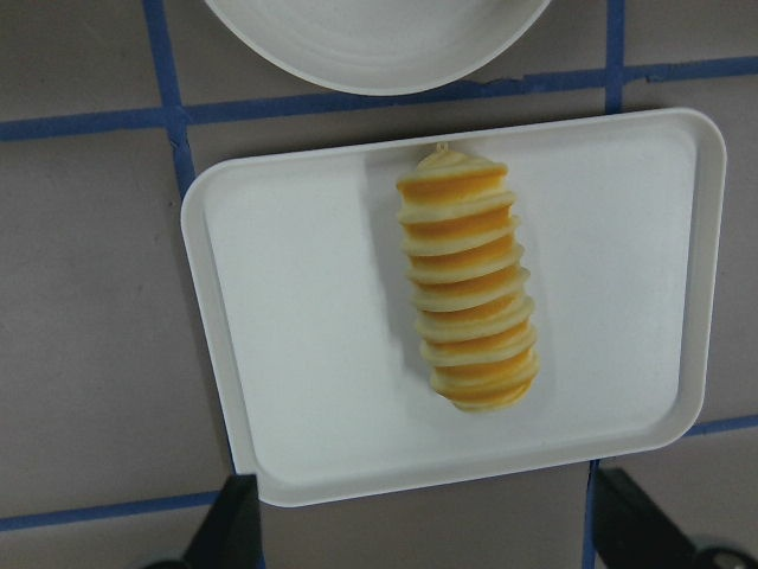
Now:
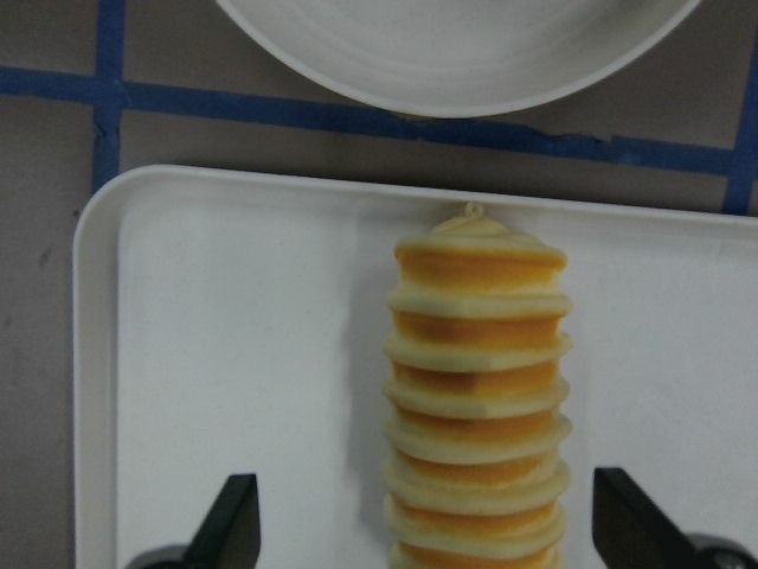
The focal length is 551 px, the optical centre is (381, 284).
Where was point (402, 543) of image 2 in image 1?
[437, 367]
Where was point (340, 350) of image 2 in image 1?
[370, 258]
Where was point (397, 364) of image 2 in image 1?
[412, 257]
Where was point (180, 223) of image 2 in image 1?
[245, 196]
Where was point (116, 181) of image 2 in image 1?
[200, 178]
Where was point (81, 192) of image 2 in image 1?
[171, 189]
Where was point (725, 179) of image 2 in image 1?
[603, 89]
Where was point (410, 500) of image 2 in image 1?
[438, 339]
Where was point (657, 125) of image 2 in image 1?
[552, 61]
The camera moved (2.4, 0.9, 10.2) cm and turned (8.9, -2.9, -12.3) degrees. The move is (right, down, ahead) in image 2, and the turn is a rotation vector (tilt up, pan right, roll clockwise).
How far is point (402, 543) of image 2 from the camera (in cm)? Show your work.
Same point in image 1: (437, 367)
Lens distortion: small
With the camera's turn undone = (437, 367) rotated by (-8.9, 2.9, 12.3) degrees = (439, 471)
Disparity in y = 471 - 543 = -72 px
Pixels from centre = 471 - 284 = 187 px
Depth = (focal length * move down - pixels from centre * move ahead) / disparity = (551 * 0.9 - 187 * 10.2) / (-72) = (495.9 - 1907.4) / (-72) = -1411.5 / (-72) = 19.6 cm
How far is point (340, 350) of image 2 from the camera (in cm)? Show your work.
Same point in image 1: (370, 258)
Lens distortion: small
With the camera's turn undone = (370, 258) rotated by (-8.9, 2.9, 12.3) degrees = (394, 344)
Disparity in x = 394 - 340 = 54 px
Pixels from centre = 394 - 381 = 13 px
Depth = (focal length * move right - pixels from centre * move ahead) / disparity = (551 * 2.4 - 13 * 10.2) / 54 = (1322.4 - 132.6) / 54 = 1189.8 / 54 = 22.0 cm
